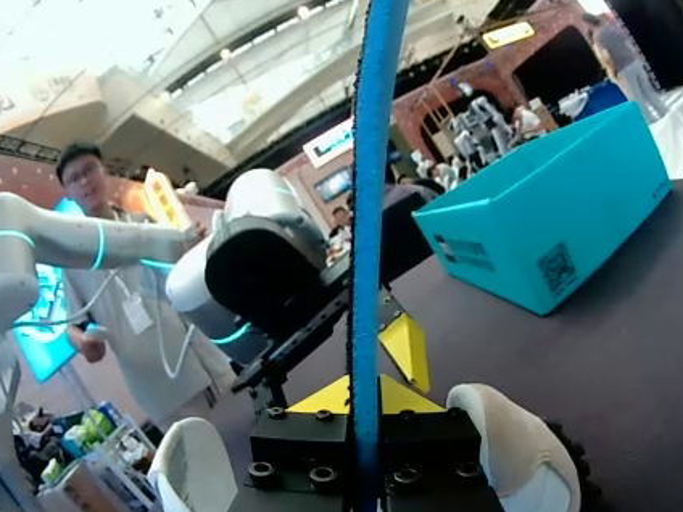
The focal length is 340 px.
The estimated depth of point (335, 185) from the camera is 717 cm.
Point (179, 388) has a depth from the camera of 92 cm.
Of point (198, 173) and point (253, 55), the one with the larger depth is point (198, 173).
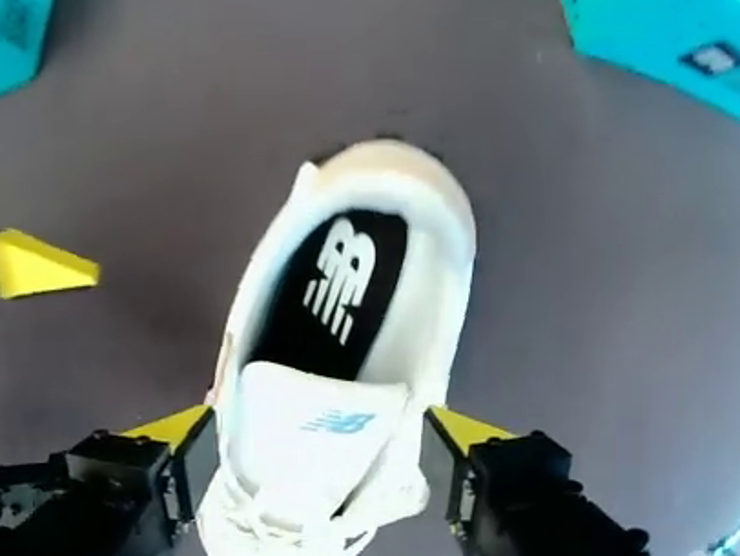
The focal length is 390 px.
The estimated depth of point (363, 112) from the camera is 21 cm.
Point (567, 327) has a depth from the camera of 25 cm.
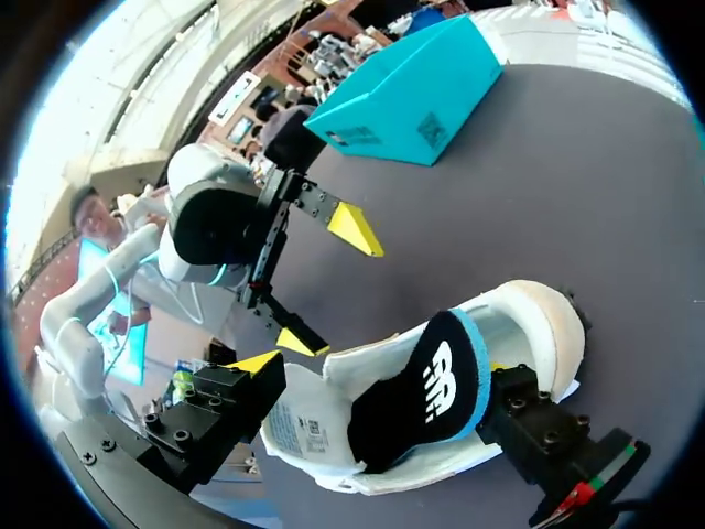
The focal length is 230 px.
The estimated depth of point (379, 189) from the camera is 38 cm.
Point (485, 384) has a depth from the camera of 6 cm.
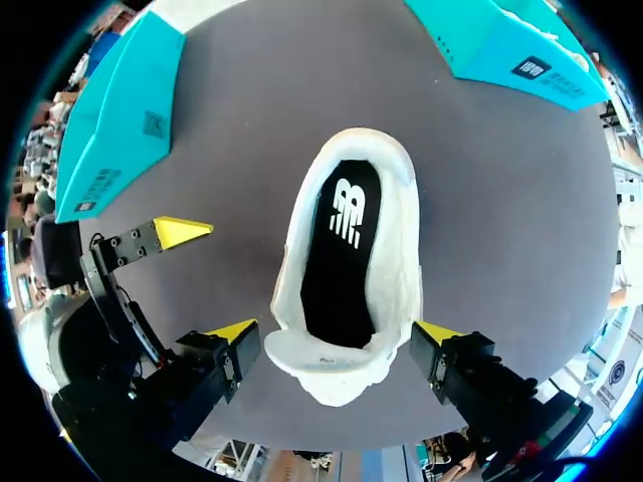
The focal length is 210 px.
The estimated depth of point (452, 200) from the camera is 21 cm.
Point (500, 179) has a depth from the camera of 20 cm.
